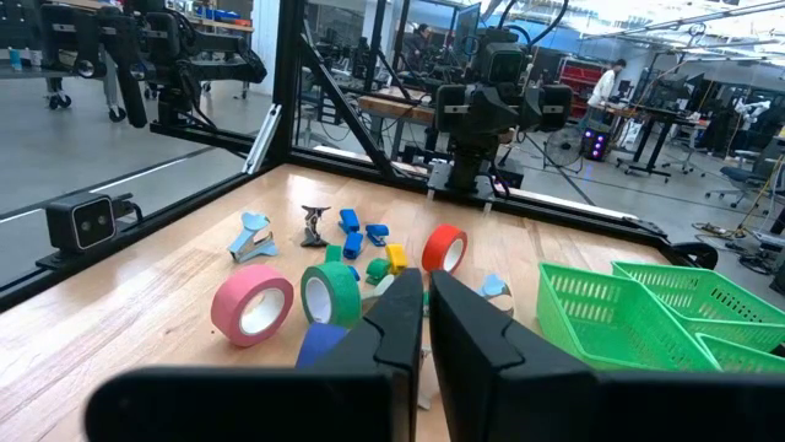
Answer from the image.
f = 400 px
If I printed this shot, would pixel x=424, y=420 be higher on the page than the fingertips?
No
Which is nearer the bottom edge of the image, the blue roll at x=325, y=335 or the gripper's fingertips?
The blue roll at x=325, y=335
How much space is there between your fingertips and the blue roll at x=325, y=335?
7 inches
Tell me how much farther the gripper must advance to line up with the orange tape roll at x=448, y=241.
12 inches
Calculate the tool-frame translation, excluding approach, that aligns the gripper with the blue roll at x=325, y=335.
Left: 2 inches, down: 4 inches
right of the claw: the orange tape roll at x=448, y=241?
Yes
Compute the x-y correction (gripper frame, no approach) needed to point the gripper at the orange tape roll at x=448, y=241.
Right: 2 inches, down: 5 inches
